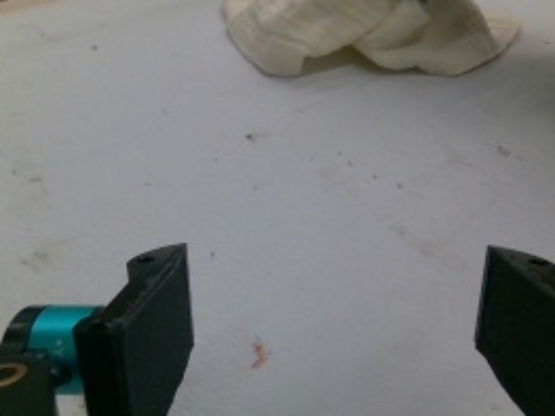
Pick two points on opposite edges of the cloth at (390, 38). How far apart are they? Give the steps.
Real size ≈ 22.2 cm
Opposite edges: (233, 38), (511, 38)
Size in the image = 511 - 233 = 278 px
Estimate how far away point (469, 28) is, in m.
0.325
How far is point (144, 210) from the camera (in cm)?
22.4
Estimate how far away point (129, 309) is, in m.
0.076
